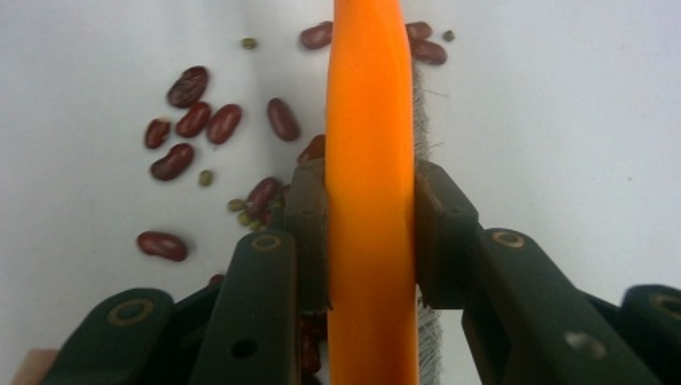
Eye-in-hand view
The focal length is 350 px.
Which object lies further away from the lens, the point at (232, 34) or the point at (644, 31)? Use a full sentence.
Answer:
Of the pair the point at (232, 34) and the point at (644, 31), the one farther out is the point at (644, 31).
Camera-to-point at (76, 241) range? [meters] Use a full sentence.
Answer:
Relative to the camera, the point at (76, 241) sits at a depth of 0.110 m.
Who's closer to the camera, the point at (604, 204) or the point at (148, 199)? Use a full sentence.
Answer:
In the comparison between the point at (604, 204) and the point at (148, 199), the closer to the camera is the point at (148, 199).
